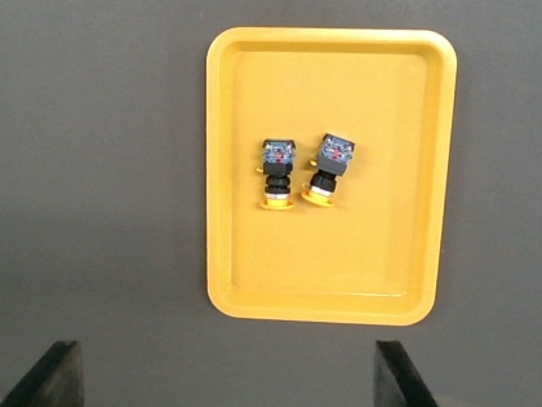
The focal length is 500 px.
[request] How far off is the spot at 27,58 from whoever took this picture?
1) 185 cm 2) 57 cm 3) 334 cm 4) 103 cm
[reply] 2)
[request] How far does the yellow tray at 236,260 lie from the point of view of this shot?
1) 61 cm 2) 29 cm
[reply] 1)
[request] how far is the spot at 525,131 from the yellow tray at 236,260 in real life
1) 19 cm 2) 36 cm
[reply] 2)
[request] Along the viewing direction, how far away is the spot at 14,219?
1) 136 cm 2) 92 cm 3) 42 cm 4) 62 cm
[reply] 4)
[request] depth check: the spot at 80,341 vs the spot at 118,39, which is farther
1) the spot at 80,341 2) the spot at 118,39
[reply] 1)
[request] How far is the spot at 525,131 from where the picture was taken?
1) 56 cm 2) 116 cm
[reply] 1)
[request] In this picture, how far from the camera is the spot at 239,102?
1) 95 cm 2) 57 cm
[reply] 2)
